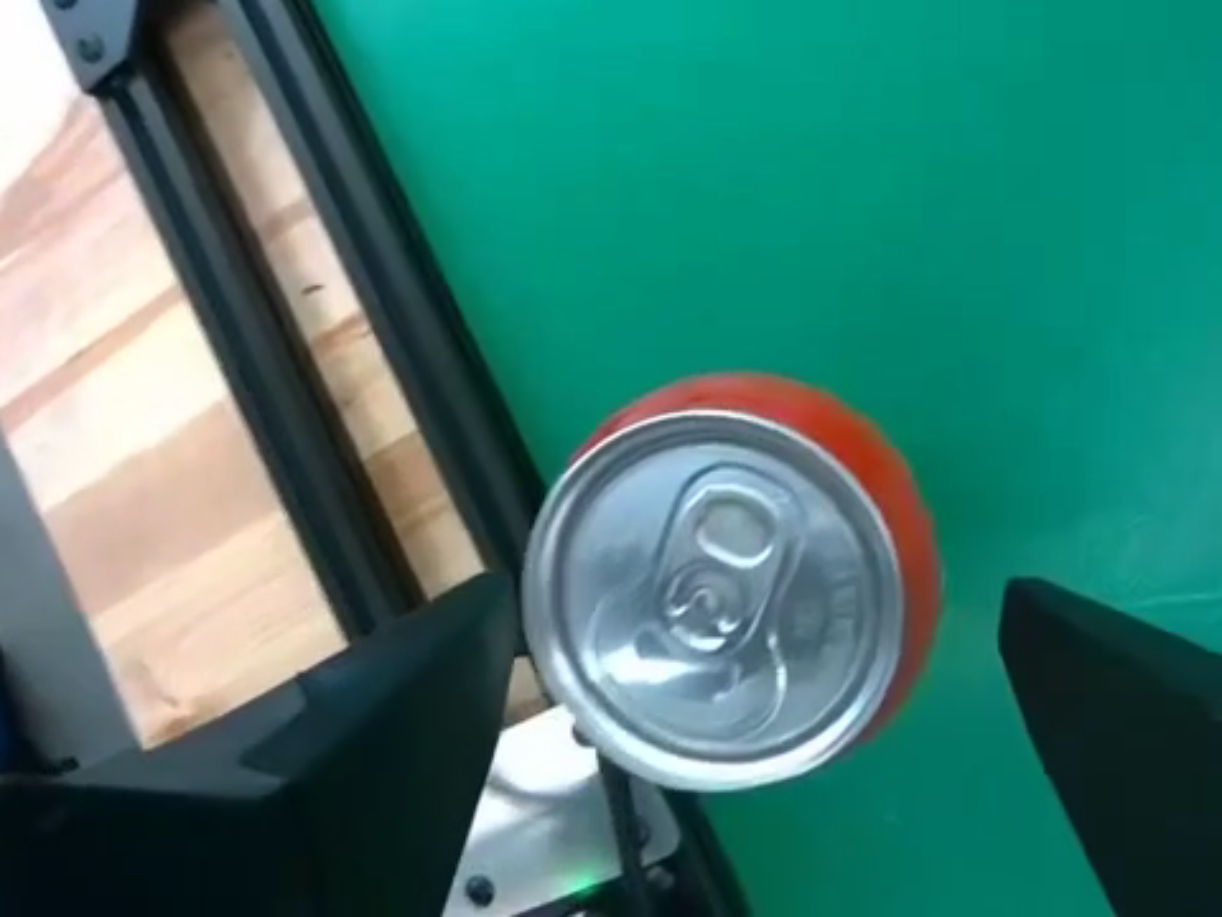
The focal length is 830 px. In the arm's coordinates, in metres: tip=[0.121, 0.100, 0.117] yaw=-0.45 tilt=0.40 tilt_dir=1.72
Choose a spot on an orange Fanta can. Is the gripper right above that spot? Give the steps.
Orange Fanta can: pixel (737, 612)
Spot straight below the gripper: (764, 603)
Error right in the picture ≈ -0.004 m
Error up in the picture ≈ -0.002 m
Picture right, in the arm's axes = (cos(yaw), sin(yaw)) = (cos(-0.45), sin(-0.45)) = (0.900, -0.435)
Picture up, in the arm's axes = (-sin(yaw), cos(yaw)) = (0.435, 0.900)
Move = error right * picture right + error up * picture up = -0.004 * (0.900, -0.435) + (-0.002) * (0.435, 0.900) = (-0.004, 0.000) m
New position = tip + move = (0.121, 0.100) + (-0.004, 0.000) = (0.117, 0.100) m
Length of the move = sqrt((-0.004)^2 + 0.000^2) = 0.004 m
Lined up (within 0.02 m)? 0.004 < 0.02, so yes
